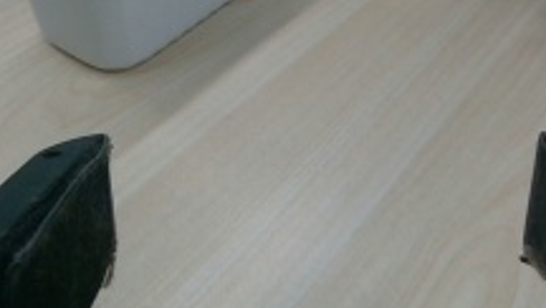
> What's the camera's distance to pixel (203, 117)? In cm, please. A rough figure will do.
26
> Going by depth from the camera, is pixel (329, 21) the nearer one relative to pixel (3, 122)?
No.
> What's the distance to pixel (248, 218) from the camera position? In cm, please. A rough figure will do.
22
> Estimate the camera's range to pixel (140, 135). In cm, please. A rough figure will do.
25
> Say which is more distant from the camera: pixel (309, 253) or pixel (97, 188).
pixel (309, 253)
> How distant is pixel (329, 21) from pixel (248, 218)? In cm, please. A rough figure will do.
14
